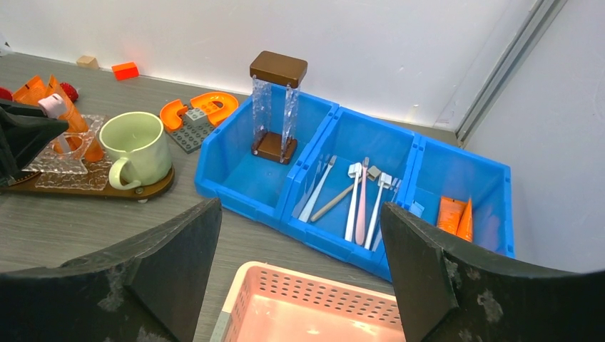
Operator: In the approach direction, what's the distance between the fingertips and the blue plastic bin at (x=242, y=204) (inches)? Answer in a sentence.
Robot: The forward distance from the fingertips along the approach axis to the blue plastic bin at (x=242, y=204) is 7.0 inches.
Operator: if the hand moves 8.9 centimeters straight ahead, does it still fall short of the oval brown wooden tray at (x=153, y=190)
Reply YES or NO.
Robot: YES
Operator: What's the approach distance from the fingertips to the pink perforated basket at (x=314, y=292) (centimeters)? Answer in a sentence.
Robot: The approach-axis offset between the TCP and the pink perforated basket at (x=314, y=292) is 4.8 centimeters.
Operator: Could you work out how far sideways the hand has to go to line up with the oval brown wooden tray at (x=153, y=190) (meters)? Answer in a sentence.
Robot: The arm's lateral step to align the jaws with the oval brown wooden tray at (x=153, y=190) is 0.240 meters to the left.
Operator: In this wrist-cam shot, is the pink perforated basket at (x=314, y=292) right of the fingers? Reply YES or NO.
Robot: YES
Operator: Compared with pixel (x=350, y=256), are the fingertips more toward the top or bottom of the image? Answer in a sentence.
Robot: The fingertips are closer to the top edge than pixel (x=350, y=256).
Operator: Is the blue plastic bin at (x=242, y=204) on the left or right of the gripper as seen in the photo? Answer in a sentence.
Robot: Measured against the claw, the blue plastic bin at (x=242, y=204) lies left.
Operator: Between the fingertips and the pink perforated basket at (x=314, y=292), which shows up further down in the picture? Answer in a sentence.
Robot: In the picture, the pink perforated basket at (x=314, y=292) appears further down.
